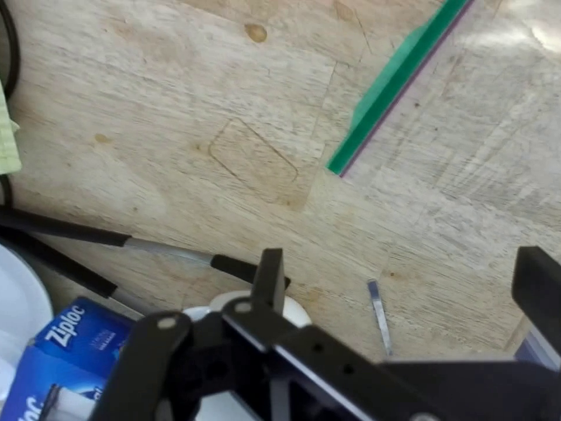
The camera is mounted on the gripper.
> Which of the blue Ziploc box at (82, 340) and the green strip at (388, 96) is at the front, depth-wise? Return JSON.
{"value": "green strip"}
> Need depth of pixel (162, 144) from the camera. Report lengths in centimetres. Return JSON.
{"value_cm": 37.2}
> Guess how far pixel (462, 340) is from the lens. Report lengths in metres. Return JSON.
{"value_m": 0.396}
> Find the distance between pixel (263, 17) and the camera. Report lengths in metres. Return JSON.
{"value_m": 0.330}
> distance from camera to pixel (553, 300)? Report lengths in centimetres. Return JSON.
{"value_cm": 12.6}
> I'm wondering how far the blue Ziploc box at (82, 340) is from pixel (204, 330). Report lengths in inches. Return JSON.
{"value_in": 12.6}
